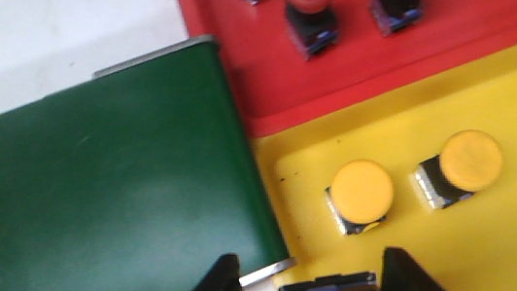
<question>What would you say the width of the yellow button @ <471, 157> is (mm)? Roughly is fine.</question>
<answer>35</answer>
